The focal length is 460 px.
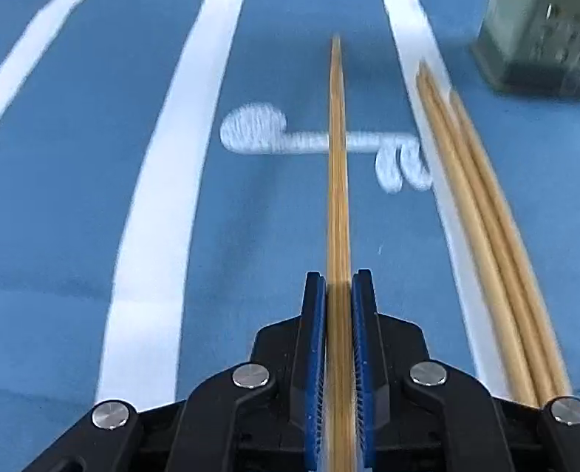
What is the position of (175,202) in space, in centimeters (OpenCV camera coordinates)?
(-4.9, -1.3, 19.1)

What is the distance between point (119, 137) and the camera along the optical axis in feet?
0.697

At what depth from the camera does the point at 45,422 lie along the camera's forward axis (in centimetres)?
13.5

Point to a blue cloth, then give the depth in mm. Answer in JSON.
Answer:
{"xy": [44, 208], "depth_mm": 187}

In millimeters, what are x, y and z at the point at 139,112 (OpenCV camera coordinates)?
(-80, -62, 224)

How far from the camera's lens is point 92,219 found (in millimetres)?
185

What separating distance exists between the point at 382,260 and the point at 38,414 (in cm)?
14.4

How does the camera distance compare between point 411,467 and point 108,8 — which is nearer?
point 411,467

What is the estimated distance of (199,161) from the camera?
205 millimetres

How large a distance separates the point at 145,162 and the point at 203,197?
36mm

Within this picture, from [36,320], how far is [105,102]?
127mm

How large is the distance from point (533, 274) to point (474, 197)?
0.044 meters

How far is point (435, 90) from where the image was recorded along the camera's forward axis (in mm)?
236

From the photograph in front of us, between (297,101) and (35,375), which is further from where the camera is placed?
(297,101)

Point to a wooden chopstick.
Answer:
[338, 164]

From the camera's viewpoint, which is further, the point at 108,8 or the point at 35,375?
the point at 108,8

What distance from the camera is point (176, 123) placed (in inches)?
8.63

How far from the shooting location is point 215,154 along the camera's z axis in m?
0.208

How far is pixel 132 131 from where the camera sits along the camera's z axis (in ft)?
0.708
